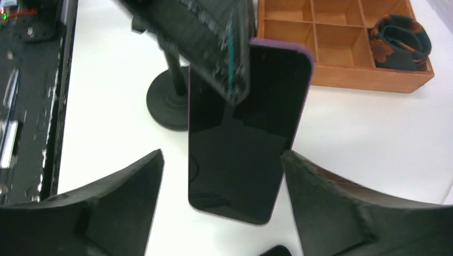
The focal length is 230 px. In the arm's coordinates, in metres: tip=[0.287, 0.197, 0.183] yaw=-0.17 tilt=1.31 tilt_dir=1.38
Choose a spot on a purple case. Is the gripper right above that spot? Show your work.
Purple case: at (243, 133)
Going straight down, the gripper lands at: (221, 162)
Offset right in the picture ≈ 0.013 m
Offset up in the picture ≈ 0.013 m
Picture right, in the arm's axes = (cos(yaw), sin(yaw)) = (cos(-0.17), sin(-0.17)) = (0.986, -0.169)
Picture up, in the arm's axes = (-sin(yaw), cos(yaw)) = (0.169, 0.986)
Move = offset right × picture right + offset up × picture up = 0.013 × (0.986, -0.169) + 0.013 × (0.169, 0.986) = (0.015, 0.011) m
Target = tip + move = (0.287, 0.197) + (0.015, 0.011) = (0.302, 0.208) m
Distance to move = √(0.015² + 0.011²) = 0.019 m
Lined up (within 0.02 m)? 0.019 < 0.02, so yes
